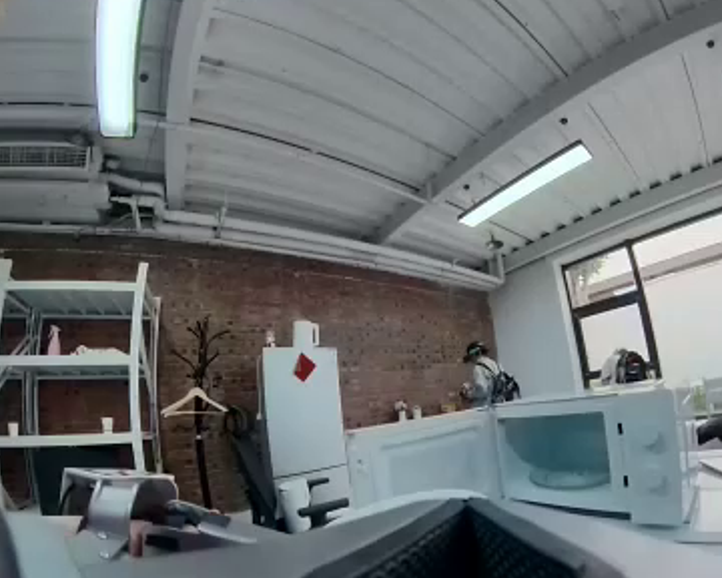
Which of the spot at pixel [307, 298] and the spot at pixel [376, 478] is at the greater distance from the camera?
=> the spot at pixel [307, 298]
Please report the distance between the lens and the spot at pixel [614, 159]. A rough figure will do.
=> roughly 6ft
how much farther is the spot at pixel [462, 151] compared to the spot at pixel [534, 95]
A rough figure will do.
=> roughly 2ft
